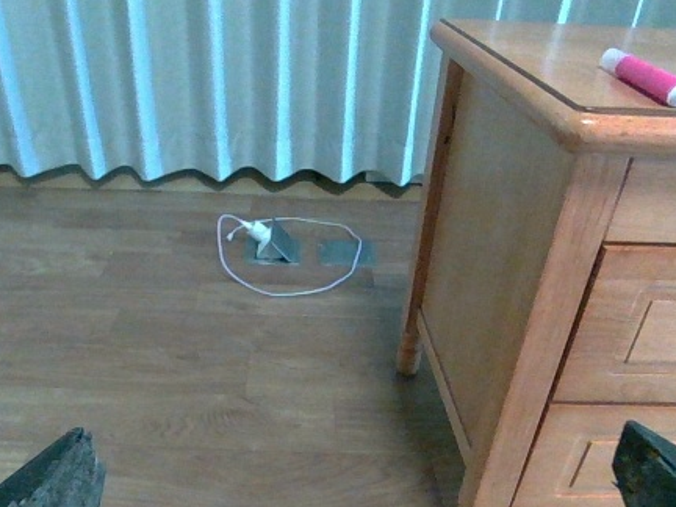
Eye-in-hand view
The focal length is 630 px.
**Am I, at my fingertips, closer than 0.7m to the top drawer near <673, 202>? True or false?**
True

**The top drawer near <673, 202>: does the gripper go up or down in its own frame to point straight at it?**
Down

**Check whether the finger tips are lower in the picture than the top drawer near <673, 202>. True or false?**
True

